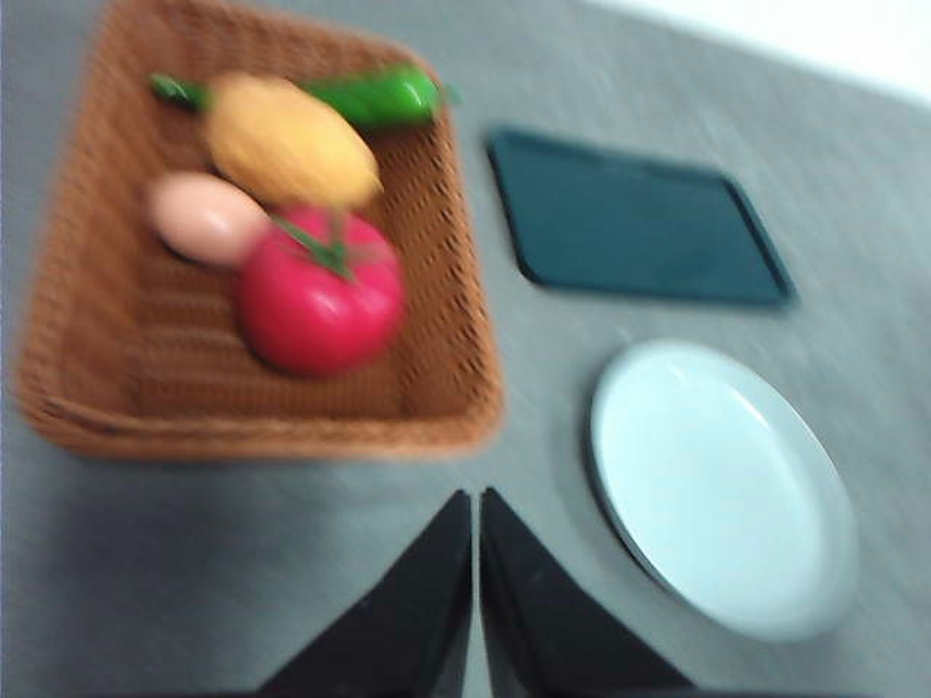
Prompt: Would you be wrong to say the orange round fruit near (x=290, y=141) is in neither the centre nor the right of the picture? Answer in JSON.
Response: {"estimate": "no"}

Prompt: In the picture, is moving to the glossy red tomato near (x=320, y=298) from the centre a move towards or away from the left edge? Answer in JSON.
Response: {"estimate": "towards"}

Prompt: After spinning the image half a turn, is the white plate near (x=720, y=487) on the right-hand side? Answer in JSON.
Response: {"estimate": "no"}

